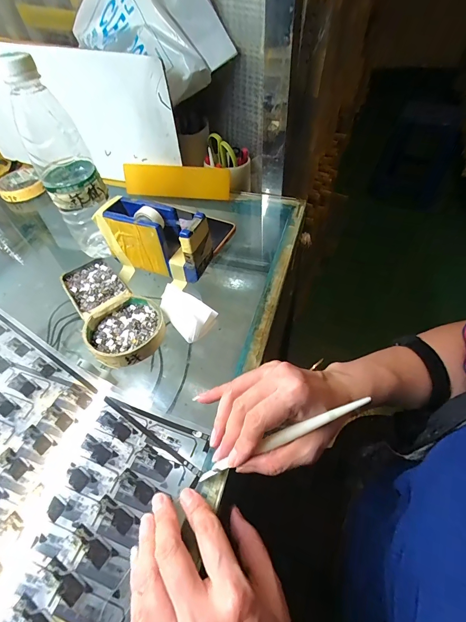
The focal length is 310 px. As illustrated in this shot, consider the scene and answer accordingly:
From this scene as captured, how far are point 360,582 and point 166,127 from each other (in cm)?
67.1

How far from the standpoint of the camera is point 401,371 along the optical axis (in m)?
0.31

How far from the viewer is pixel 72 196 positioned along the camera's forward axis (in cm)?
36.7

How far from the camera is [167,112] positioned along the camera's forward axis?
451 millimetres

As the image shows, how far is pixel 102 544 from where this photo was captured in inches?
9.32

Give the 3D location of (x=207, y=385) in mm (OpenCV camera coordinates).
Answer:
(-40, 118, 503)

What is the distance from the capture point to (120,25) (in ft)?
1.49

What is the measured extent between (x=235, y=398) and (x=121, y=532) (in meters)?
0.13

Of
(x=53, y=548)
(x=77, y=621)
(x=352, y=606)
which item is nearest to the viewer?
(x=77, y=621)

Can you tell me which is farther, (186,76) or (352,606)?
(186,76)

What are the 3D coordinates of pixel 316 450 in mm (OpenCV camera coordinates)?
(66, 109, 246)

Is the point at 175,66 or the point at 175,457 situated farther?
the point at 175,66

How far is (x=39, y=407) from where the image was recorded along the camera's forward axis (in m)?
0.30

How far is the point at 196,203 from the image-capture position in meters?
0.54

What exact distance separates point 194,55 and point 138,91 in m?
0.10

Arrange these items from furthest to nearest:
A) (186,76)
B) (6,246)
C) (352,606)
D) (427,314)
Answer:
1. (427,314)
2. (6,246)
3. (186,76)
4. (352,606)

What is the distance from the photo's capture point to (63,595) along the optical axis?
220 millimetres

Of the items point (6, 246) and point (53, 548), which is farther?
point (6, 246)

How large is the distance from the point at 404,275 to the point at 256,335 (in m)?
1.55

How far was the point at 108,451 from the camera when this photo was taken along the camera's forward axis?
27.4 centimetres

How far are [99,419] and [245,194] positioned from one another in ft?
1.38

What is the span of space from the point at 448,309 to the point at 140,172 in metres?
1.75

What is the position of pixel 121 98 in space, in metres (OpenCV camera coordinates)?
(-0.173, -0.332, 0.471)
